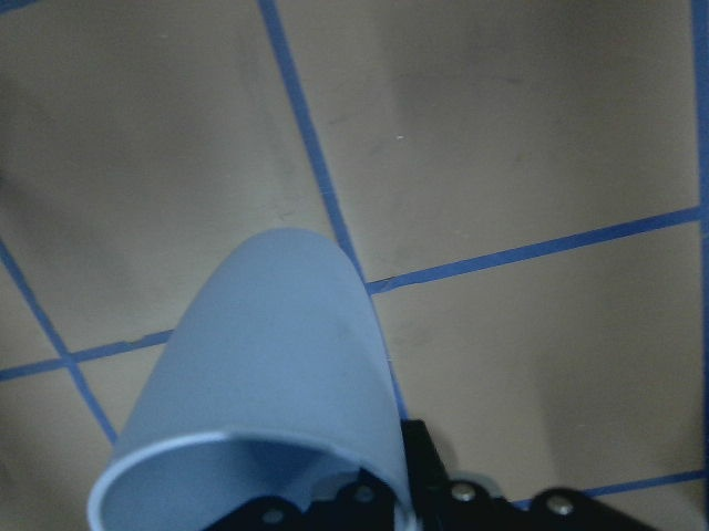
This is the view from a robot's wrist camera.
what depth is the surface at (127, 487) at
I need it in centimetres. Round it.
~14 cm

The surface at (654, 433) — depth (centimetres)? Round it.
~41 cm

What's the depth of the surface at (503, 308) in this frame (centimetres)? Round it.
~38 cm

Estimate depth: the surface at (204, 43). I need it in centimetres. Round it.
~31 cm

